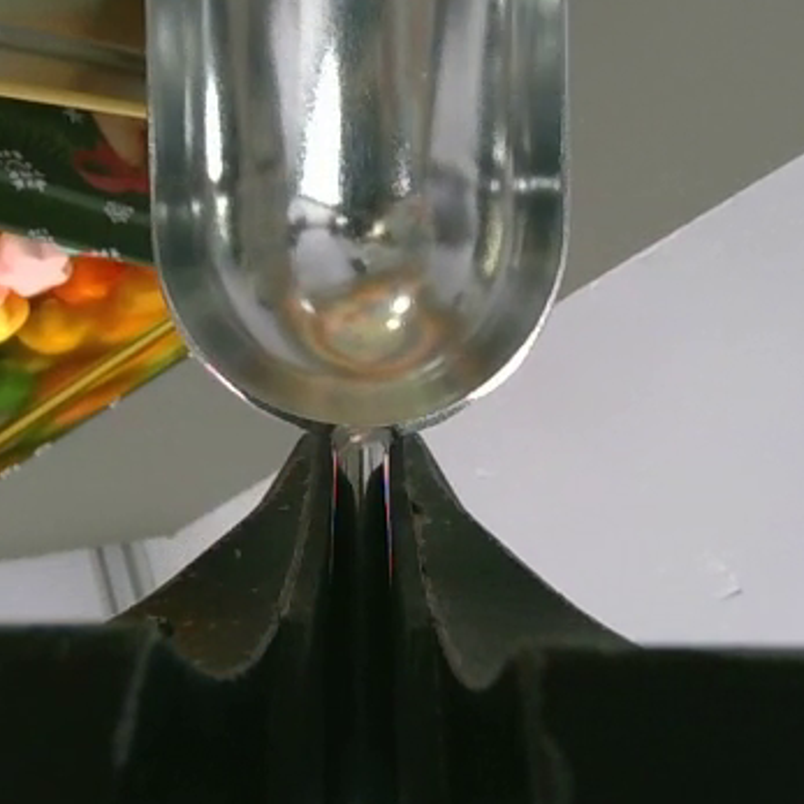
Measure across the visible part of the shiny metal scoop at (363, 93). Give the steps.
True size ≈ 5.6 cm
Edges: (151, 93), (564, 93)
Size in pixels = 564 - 151 = 413 px
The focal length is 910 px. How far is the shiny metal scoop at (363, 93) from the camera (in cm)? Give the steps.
Depth = focal length * true size / size in pixels = 910 * 5.6 / 413 = 12.3 cm
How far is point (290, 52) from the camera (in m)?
0.119
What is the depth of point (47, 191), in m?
0.176
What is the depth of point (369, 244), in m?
0.122
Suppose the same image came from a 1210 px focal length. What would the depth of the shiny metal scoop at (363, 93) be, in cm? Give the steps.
Depth = focal length * true size / size in pixels = 1210 * 5.6 / 413 = 16.4 cm
